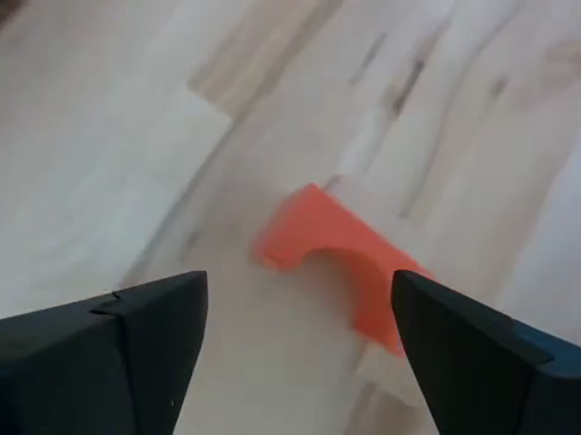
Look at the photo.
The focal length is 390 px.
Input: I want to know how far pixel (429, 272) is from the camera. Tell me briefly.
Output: 6.3 inches, roughly.
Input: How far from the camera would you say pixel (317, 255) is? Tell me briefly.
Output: Somewhere near 6.1 inches.
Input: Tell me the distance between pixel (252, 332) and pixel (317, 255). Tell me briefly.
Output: Approximately 1.5 inches.
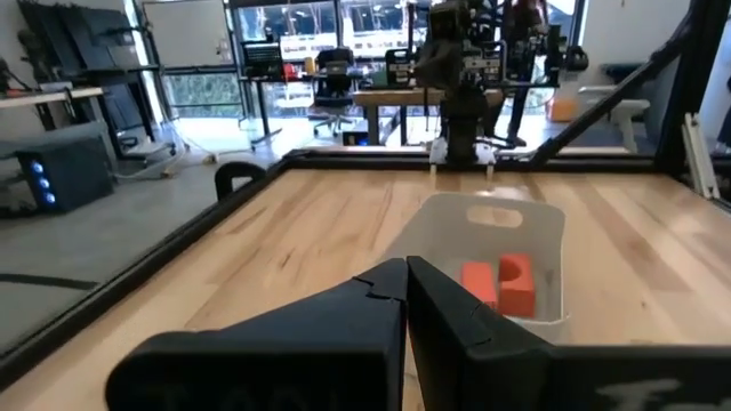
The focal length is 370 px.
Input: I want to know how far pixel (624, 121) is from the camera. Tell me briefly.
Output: 64.3 inches, roughly.
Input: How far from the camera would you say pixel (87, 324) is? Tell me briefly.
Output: Somewhere near 14.0 inches.
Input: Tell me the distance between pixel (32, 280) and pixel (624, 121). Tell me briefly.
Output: Approximately 121.5 inches.
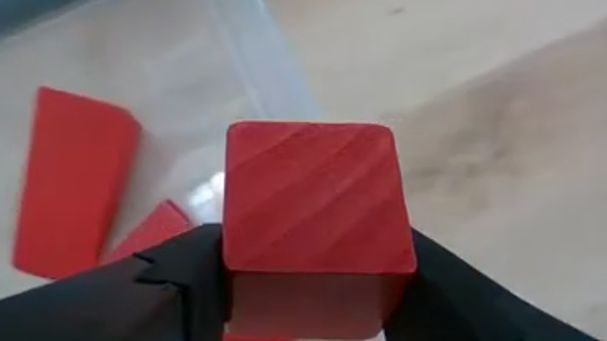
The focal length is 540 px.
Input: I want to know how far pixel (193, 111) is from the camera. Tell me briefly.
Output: 7.9 inches, roughly.
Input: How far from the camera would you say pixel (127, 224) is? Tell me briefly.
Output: Somewhere near 7.5 inches.
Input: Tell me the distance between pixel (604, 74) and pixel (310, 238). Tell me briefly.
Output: Approximately 6.9 inches.
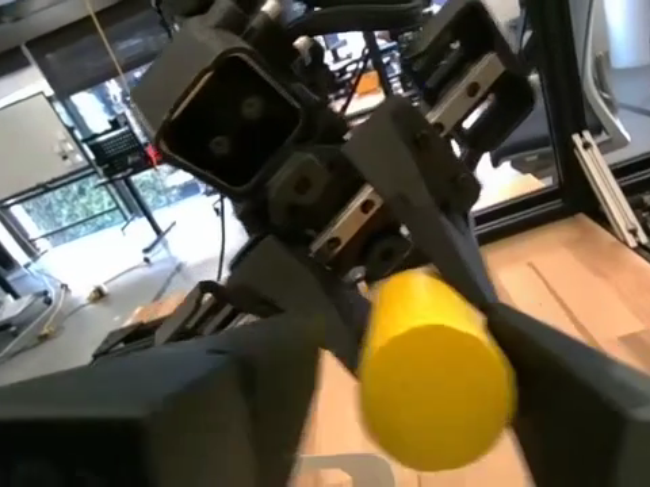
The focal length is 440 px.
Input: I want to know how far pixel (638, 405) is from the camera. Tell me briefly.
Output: 2.2 inches, roughly.
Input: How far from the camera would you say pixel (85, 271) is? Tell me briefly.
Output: Somewhere near 170.6 inches.
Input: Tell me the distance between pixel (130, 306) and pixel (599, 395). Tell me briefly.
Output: Approximately 139.6 inches.
